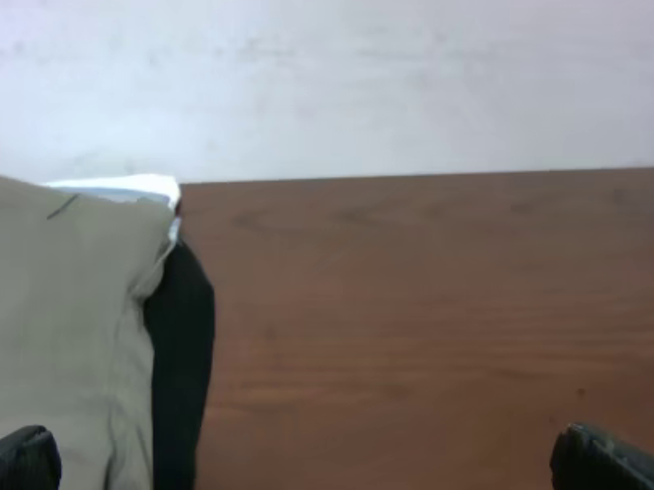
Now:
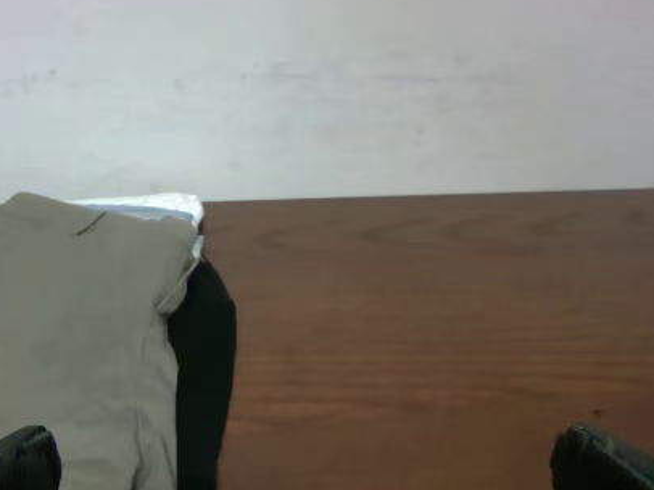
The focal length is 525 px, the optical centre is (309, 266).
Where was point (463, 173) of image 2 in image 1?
[444, 152]
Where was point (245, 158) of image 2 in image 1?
[223, 138]
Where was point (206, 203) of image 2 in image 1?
[184, 185]
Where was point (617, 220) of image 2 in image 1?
[598, 199]
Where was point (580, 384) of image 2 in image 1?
[563, 363]
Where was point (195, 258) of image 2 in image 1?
[172, 241]
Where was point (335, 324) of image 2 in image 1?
[316, 307]
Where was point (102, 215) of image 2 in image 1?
[74, 197]
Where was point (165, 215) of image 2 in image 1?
[140, 197]
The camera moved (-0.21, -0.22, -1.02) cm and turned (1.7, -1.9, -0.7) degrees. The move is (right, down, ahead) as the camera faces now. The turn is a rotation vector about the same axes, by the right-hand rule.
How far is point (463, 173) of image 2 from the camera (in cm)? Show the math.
Match in image 1: (444, 152)
Lens distortion: small
Corrected for the turn = (444, 152) rotated by (-1.7, 1.9, 0.7) degrees = (463, 169)
Parallax in y = 169 - 173 = -4 px, too small to triangulate
Depth ≈ 65.2 cm
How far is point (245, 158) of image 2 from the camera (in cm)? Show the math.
Match in image 1: (223, 138)
Lens distortion: small
Corrected for the turn = (223, 138) rotated by (-1.7, 1.9, 0.7) degrees = (243, 154)
Parallax in y = 154 - 158 = -4 px, too small to triangulate
Depth ≈ 59.7 cm
